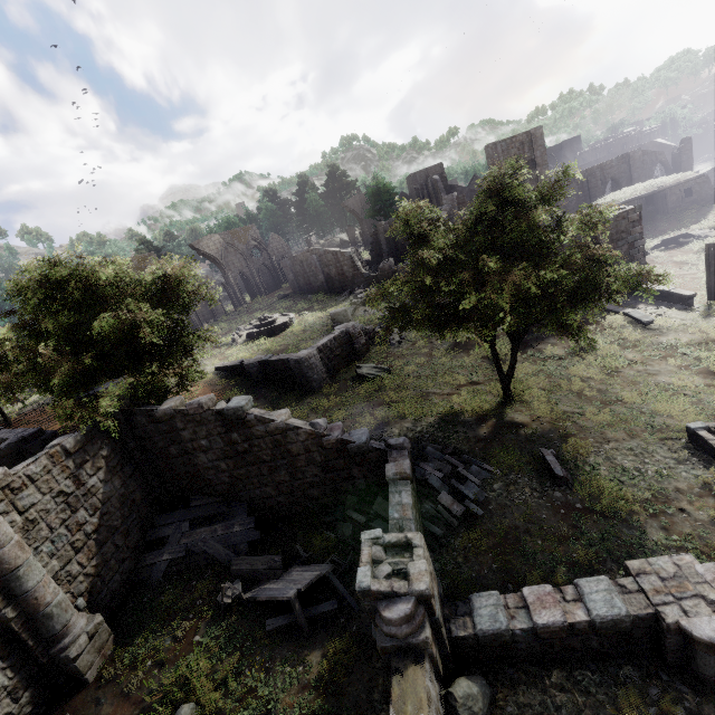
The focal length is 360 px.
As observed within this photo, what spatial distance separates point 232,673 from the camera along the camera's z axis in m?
8.48

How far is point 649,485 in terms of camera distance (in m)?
10.8

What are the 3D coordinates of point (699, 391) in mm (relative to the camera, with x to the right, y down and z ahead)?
(13507, 1344, 14102)

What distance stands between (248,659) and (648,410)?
15584 millimetres

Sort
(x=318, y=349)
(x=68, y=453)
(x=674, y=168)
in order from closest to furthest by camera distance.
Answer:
(x=68, y=453) → (x=318, y=349) → (x=674, y=168)

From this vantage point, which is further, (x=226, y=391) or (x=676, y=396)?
(x=226, y=391)

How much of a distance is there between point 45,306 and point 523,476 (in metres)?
18.6

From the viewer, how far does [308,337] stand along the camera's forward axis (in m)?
31.7

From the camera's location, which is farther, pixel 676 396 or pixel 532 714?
pixel 676 396

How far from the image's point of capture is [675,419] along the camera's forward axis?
42.2 ft

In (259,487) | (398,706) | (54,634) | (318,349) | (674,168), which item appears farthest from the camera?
(674,168)

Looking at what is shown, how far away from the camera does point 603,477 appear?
37.5ft

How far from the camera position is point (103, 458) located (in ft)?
38.1

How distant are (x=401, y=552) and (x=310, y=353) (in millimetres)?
15181

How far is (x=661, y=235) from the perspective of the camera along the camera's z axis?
104 ft

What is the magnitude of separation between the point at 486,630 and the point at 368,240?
64201mm

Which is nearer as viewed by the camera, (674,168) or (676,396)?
(676,396)

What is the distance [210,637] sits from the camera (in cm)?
930

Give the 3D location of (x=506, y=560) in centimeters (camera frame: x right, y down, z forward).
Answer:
(411, 559, 985)

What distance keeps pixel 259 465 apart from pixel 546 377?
1415 centimetres

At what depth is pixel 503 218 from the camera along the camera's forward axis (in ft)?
43.9

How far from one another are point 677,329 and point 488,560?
624 inches

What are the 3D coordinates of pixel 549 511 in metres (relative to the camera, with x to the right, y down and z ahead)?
(5.86, 4.70, 10.93)
